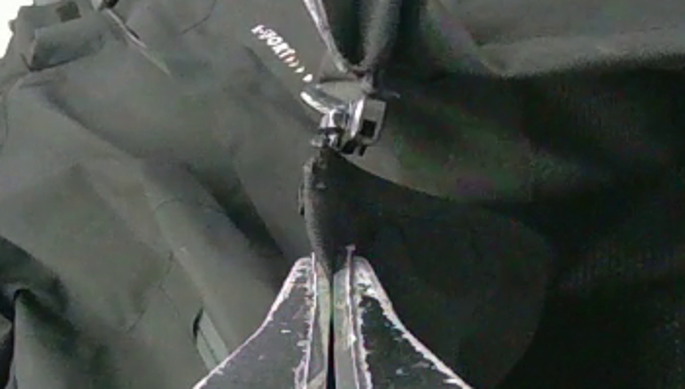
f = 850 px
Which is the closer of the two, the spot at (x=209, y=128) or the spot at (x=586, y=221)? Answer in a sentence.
The spot at (x=586, y=221) is the nearer one.
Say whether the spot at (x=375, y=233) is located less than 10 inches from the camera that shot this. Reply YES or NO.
YES
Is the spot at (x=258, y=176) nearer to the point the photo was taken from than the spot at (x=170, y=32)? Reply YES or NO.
YES
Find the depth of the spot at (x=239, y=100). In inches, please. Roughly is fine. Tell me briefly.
Roughly 17 inches from the viewpoint.
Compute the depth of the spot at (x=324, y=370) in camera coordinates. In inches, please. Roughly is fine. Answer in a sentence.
It's about 4 inches away.
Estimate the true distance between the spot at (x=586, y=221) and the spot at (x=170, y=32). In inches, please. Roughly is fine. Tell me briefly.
~13 inches
